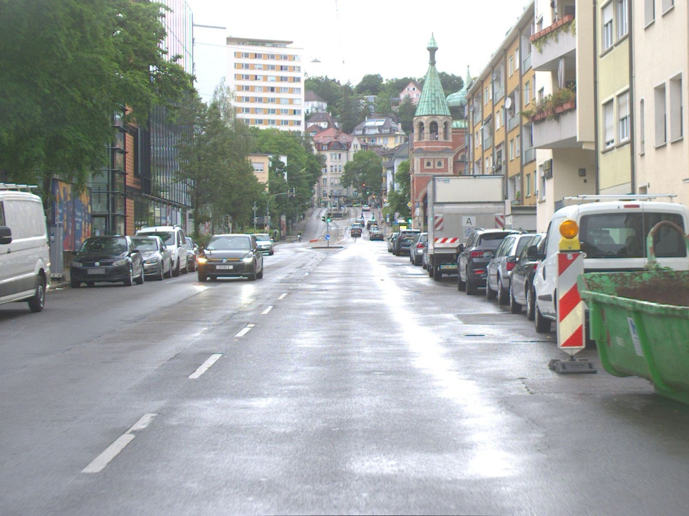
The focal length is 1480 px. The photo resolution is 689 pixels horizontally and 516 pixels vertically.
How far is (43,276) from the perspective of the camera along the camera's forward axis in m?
27.6

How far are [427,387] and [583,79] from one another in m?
43.3

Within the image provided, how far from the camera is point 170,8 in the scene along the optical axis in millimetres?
53448

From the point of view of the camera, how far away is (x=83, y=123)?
43238 millimetres

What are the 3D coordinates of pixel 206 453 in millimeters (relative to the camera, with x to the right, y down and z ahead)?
(-898, 1266, 9650)

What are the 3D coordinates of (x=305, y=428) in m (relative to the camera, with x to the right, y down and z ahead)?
(-0.28, 1.24, 10.77)

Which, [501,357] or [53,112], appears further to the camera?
[53,112]

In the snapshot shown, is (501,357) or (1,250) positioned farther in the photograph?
(1,250)

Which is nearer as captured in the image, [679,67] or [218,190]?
[679,67]

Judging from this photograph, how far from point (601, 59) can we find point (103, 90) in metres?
16.5

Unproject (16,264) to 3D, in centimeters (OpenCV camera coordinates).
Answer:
(-572, 11, 2580)

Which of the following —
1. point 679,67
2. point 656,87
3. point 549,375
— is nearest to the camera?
point 549,375

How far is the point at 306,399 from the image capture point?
12.8 m

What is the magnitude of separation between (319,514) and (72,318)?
17656 millimetres

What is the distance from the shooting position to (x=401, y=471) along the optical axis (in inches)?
343

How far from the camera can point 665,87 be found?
118 ft

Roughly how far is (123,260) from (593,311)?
26.0 m

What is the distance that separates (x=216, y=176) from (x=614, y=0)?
1407 inches

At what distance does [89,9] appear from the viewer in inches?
1723

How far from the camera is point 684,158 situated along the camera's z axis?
34221 mm

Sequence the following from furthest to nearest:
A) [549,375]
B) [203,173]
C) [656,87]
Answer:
[203,173], [656,87], [549,375]

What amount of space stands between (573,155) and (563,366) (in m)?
40.2

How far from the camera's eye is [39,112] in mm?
41508
